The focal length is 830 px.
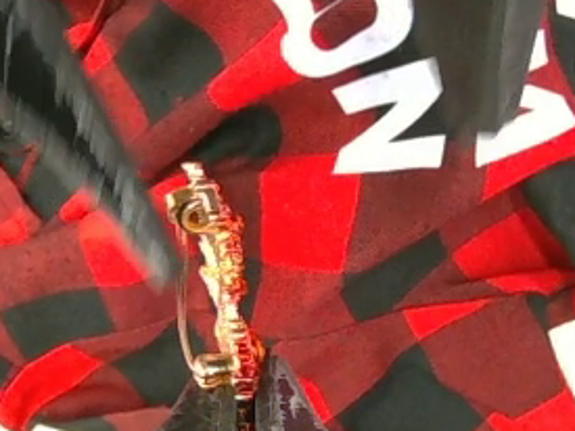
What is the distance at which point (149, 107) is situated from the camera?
0.293 metres

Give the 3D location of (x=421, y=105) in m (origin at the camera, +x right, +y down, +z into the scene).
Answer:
(0.038, -0.031, 0.237)

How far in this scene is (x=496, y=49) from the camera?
0.116 meters

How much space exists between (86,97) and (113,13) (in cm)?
21.4

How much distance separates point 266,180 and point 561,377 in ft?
0.383

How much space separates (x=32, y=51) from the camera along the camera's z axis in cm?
8.5

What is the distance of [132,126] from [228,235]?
0.591 feet

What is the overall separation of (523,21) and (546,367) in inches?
7.20

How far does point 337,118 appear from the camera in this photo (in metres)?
0.258

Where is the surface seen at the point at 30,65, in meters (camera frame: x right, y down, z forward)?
(-0.027, -0.016, 0.086)

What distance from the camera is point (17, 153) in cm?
33.4

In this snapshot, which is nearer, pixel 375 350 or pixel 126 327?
pixel 375 350

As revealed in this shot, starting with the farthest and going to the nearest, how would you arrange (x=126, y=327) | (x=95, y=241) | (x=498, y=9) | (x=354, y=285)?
(x=126, y=327), (x=95, y=241), (x=354, y=285), (x=498, y=9)

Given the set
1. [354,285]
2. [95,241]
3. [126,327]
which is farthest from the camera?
[126,327]

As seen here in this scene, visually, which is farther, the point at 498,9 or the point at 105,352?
the point at 105,352

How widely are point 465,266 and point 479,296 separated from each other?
0.035 feet

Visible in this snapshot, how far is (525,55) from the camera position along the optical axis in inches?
4.70

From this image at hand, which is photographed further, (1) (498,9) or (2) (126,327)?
(2) (126,327)

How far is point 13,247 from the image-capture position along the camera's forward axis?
0.275 meters

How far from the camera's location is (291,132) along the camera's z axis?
27.1 cm

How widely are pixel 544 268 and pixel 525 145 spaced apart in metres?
0.064

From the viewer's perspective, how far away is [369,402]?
27.9 cm

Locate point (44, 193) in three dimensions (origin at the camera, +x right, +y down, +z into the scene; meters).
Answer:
(-0.094, -0.008, 0.315)
